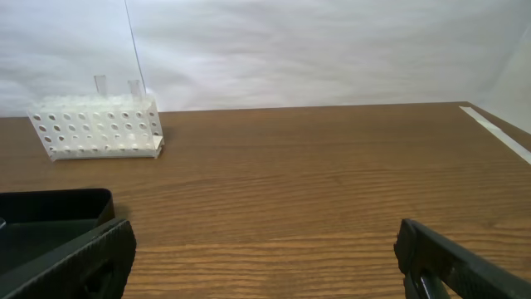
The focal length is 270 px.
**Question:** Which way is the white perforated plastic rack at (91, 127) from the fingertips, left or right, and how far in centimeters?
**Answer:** left: 29.2 cm

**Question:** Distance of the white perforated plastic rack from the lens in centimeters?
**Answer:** 42.1 cm

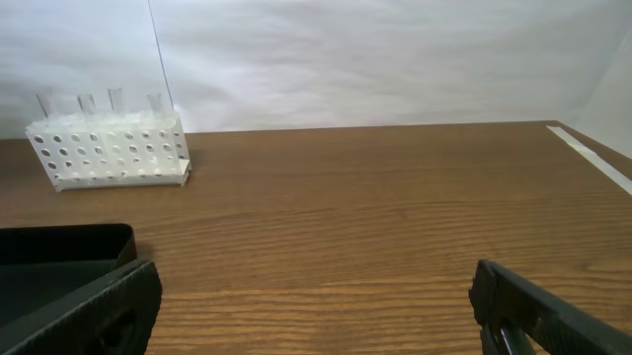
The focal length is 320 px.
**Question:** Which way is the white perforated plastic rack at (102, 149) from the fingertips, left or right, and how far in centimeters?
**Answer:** left: 29.8 cm

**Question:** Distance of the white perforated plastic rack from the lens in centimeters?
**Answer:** 41.6 cm

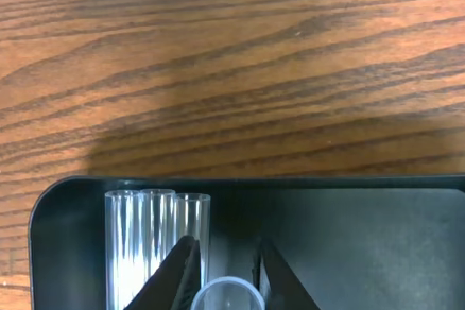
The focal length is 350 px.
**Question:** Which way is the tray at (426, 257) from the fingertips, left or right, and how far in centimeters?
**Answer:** right: 8.1 cm

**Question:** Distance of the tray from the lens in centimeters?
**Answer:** 14.5 cm

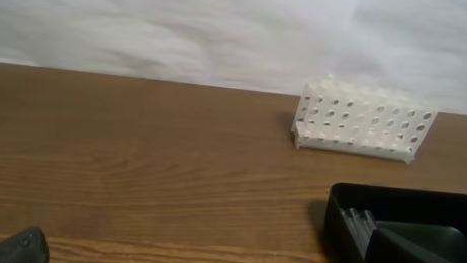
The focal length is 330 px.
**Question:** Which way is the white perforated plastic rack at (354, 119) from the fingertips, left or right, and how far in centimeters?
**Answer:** right: 20.3 cm

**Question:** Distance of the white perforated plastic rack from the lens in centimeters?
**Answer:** 46.5 cm

